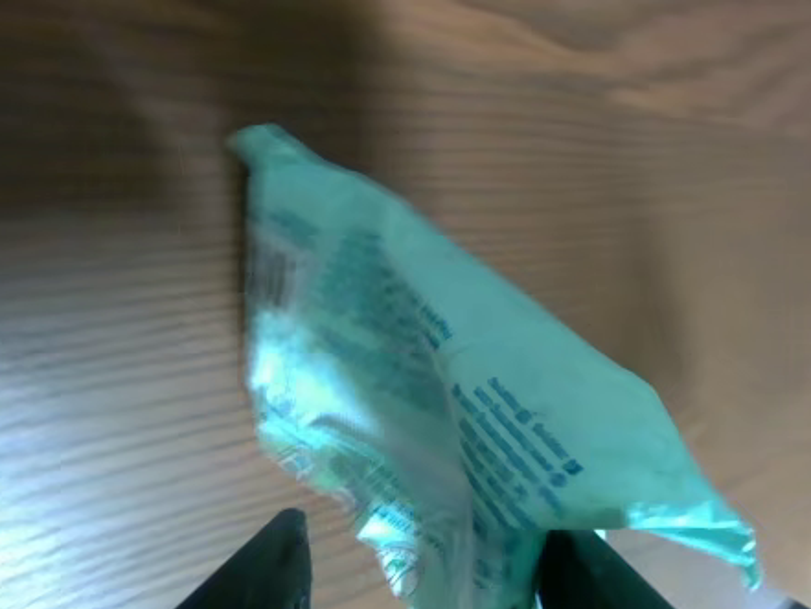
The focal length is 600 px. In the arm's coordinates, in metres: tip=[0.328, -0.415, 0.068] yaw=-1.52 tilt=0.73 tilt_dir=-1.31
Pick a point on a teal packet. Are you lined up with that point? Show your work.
Teal packet: at (444, 411)
Spot straight below the gripper: (413, 543)
Error right in the image ≈ 0.009 m
Error up in the image ≈ 0.020 m
Image right, in the arm's axes = (cos(yaw), sin(yaw)) = (cos(-1.52), sin(-1.52)) = (0.051, -0.999)
Image up, in the arm's axes = (-sin(yaw), cos(yaw)) = (0.999, 0.051)
Move = error right × image right + error up × image up = 0.009 × (0.051, -0.999) + 0.020 × (0.999, 0.051) = (0.020, -0.008) m
Goal = tip + move = (0.328, -0.415) + (0.020, -0.008) = (0.348, -0.423) m
Distance to move = √(0.020² + (-0.008)²) = 0.022 m
Lined up (within 0.02 m)? 0.022 ≥ 0.02, so no
